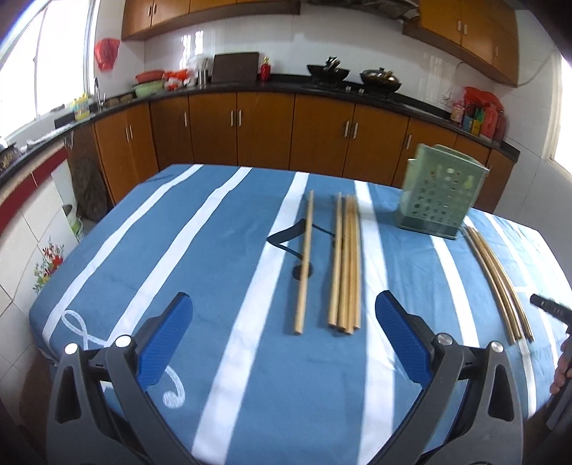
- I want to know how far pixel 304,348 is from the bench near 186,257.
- ~18.2 centimetres
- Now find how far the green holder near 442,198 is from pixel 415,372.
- ~31.2 centimetres
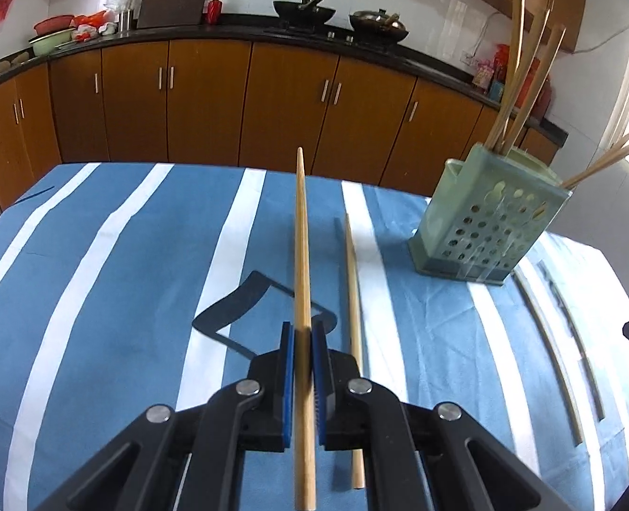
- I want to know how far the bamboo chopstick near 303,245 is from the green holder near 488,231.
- ~19.3 centimetres
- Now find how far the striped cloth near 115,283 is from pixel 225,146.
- ~127.8 centimetres
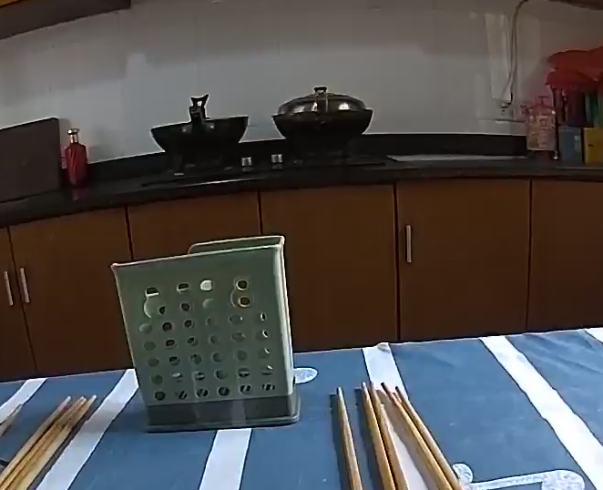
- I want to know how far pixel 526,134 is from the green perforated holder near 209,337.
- ~196.3 centimetres
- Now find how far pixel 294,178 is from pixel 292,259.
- ~22.7 centimetres
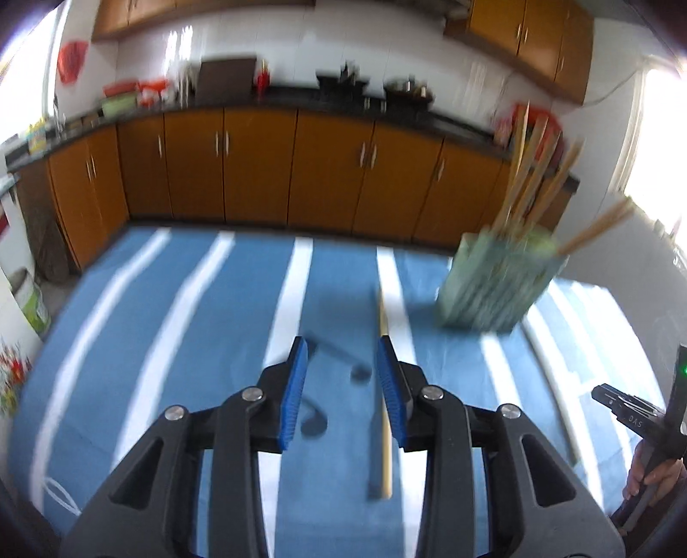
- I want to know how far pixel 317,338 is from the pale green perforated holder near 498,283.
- ~20.9 centimetres
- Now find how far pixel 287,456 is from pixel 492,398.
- ~22.5 centimetres
